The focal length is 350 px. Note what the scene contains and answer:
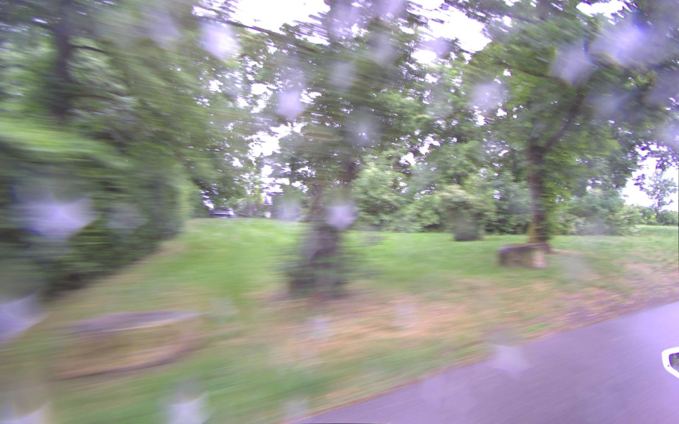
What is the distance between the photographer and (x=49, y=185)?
4708mm

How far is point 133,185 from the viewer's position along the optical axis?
26.5 ft

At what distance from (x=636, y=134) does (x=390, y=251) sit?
1901 centimetres

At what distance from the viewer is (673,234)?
1428cm

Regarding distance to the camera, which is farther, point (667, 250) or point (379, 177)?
point (379, 177)

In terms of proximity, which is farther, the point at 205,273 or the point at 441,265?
the point at 441,265

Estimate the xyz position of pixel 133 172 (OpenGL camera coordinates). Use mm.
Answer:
(-4963, 956, -8277)

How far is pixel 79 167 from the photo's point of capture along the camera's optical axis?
578 cm

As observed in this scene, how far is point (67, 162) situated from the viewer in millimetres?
5367

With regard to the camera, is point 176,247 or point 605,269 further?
point 176,247

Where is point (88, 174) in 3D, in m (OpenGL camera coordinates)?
(-4.82, 0.74, -6.63)

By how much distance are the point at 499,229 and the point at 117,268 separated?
1483 cm

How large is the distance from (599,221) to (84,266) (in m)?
19.3

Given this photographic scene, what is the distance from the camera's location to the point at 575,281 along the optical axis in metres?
6.60

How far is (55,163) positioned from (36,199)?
0.76 meters

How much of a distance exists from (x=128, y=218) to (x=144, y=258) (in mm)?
1345

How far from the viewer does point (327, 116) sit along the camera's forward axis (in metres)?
3.76

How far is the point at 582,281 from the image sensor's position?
6.66 m

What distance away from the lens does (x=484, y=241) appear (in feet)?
34.4

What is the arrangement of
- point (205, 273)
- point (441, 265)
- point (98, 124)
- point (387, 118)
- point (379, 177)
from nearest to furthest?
point (387, 118) → point (205, 273) → point (441, 265) → point (98, 124) → point (379, 177)

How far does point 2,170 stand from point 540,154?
37.4 ft

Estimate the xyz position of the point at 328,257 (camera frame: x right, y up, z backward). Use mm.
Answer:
(-186, -580, -4843)

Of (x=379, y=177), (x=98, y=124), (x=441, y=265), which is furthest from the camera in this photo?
(x=379, y=177)
